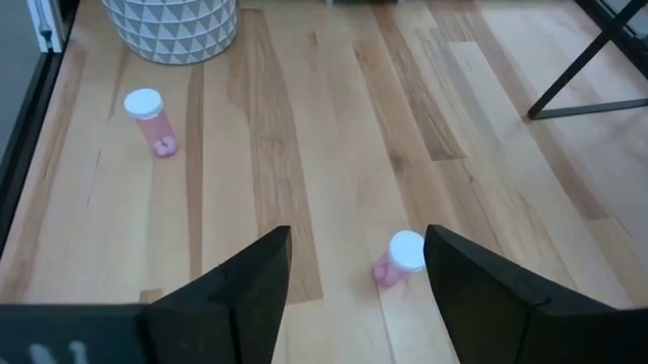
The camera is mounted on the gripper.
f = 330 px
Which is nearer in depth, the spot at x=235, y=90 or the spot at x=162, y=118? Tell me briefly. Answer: The spot at x=162, y=118 sits closer.
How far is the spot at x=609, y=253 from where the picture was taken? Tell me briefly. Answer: The camera is 301 millimetres from the spot at x=609, y=253.
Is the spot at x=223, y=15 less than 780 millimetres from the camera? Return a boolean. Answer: true
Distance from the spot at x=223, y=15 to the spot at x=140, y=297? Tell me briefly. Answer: Best guess: 286 millimetres.
